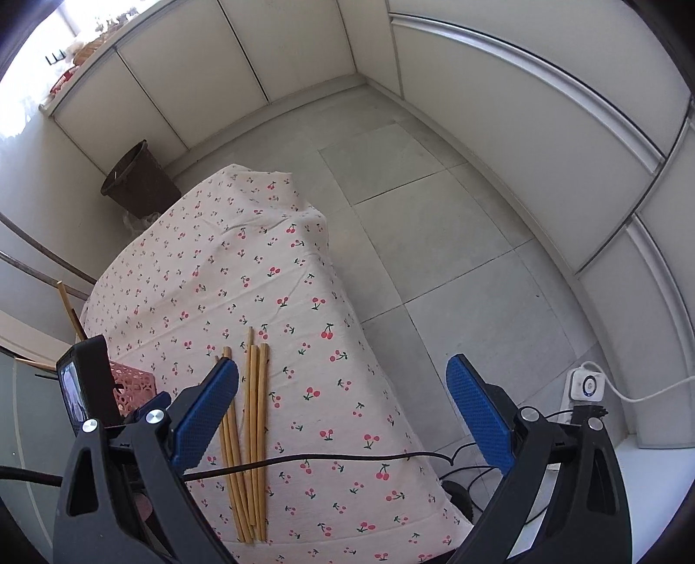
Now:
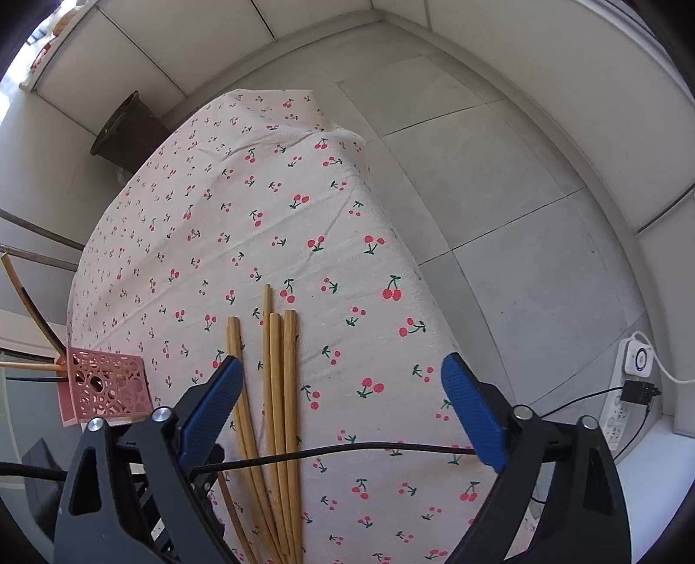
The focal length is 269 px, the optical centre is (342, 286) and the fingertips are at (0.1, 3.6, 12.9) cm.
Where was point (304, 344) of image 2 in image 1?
[272, 365]
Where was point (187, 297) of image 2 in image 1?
[194, 332]
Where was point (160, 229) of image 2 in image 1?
[173, 280]
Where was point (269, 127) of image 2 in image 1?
[256, 211]
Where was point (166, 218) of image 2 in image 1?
[178, 272]
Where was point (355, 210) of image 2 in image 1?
[308, 280]
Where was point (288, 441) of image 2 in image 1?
[259, 431]
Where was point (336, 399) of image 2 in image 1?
[291, 401]
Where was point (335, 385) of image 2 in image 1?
[290, 392]
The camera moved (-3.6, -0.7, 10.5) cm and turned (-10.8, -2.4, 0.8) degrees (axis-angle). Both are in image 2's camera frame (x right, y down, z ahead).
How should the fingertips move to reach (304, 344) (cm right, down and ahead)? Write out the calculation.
Same point in image 1: (272, 365)
Lens distortion: too large to triangulate
Depth ≈ 18.2 cm
Right of the camera = (x − centre x) × depth ÷ focal length = (304 − 342) × 18.2 ÷ 269 = -2.6 cm
Down from the camera = (y − centre y) × depth ÷ focal length = (344 − 286) × 18.2 ÷ 269 = 3.9 cm
From the fingertips = (right, down, depth) − fingertips = (-2.6, 3.9, 18.2) − (0.1, 3.6, 12.9) = (-2.7, 0.3, 5.3) cm
Would closing now pinch that exact spot? no
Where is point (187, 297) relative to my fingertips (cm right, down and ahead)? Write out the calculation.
Same point in image 1: (194, 332)
Lens distortion: too large to triangulate
Depth ≈ 22.4 cm
Right of the camera ≈ -14.8 cm
Down from the camera ≈ 1.0 cm
From the fingertips = (right, down, depth) − fingertips = (-14.8, 1.0, 22.4) − (0.1, 3.6, 12.9) = (-14.9, -2.6, 9.5) cm
Would closing now pinch that exact spot? no
